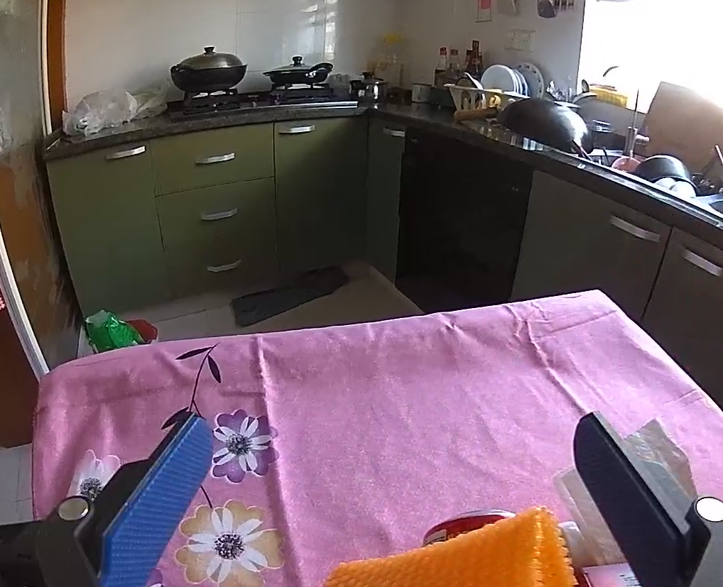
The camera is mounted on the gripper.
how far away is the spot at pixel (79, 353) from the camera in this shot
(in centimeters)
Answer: 138.6
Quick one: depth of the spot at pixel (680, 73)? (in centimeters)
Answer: 101.1
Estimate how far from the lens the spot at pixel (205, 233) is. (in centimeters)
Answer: 158.8
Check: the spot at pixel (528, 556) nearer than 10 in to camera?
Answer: yes
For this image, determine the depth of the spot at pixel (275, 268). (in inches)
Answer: 70.4
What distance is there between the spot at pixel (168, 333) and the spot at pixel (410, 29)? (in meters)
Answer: 1.863
